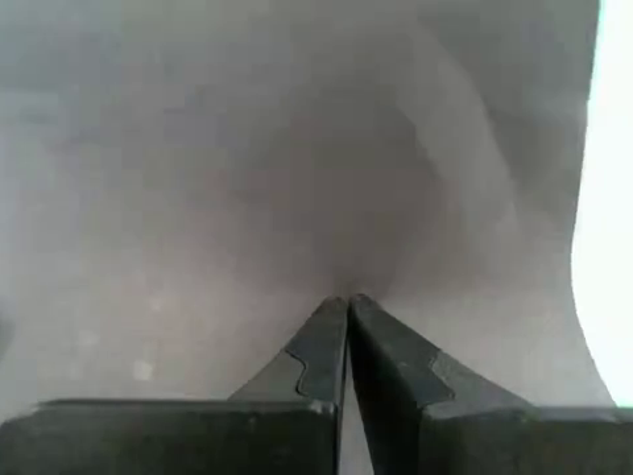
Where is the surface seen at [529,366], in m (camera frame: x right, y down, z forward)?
(0.054, 0.033, 0.111)

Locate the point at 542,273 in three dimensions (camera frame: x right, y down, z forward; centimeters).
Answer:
(6.1, 1.0, 11.7)

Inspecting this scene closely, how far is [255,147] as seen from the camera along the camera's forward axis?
0.11 meters

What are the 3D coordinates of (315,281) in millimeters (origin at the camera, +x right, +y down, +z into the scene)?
(0, 11, 109)

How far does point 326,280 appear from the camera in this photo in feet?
0.36

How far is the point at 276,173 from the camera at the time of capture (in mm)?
113

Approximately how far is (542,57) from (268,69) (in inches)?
3.24

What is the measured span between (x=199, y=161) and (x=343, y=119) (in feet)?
0.13

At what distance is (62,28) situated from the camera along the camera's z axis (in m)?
0.12

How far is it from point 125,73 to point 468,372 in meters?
0.11

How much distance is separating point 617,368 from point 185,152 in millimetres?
128

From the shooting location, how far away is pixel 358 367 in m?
0.09

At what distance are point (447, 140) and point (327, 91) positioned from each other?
0.119 feet

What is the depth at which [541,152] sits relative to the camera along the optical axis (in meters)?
0.12

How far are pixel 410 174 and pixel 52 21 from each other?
0.11m

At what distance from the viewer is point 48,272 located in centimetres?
10.1

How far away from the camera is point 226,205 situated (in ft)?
0.36

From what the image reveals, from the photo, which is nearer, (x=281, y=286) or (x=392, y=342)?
(x=392, y=342)

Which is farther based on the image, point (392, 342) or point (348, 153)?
point (348, 153)

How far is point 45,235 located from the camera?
102 millimetres
